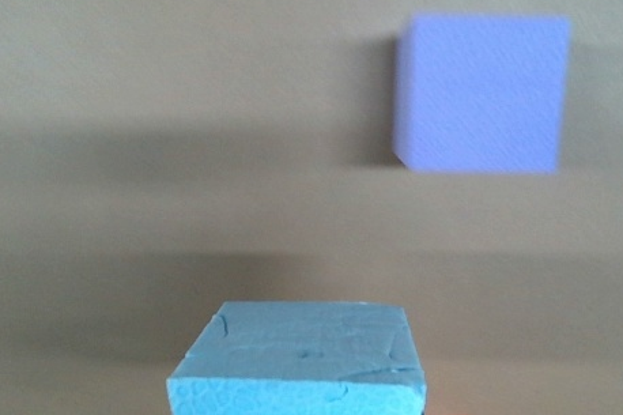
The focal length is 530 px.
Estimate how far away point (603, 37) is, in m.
0.25
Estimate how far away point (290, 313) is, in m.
0.16
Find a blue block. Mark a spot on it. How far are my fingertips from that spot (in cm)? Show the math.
Where the fingertips would meet: pixel (306, 412), depth ~ 16.4 cm
Blue block: pixel (480, 76), depth ~ 18.9 cm
Forward = object depth - fingertip depth = 18.9 - 16.4 = 2.5 cm
Right of the fingertips ~ 6.1 cm
Down from the fingertips ~ -11.2 cm
Total distance = sqrt(forward**2 + right**2 + down**2) = sqrt(2.5**2 + 6.1**2 + (-11.2)**2) = 13.0 cm
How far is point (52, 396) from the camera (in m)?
0.30
